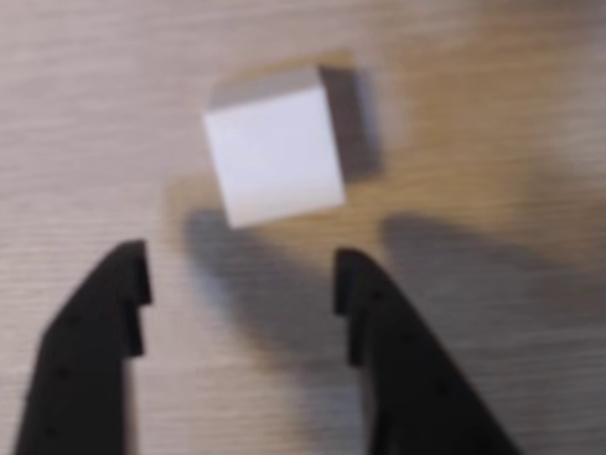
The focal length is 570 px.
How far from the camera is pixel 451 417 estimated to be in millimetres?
76

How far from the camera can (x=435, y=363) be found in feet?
0.281

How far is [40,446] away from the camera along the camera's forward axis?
66mm

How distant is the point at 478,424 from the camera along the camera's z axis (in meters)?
0.074

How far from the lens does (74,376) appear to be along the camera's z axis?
0.078 meters
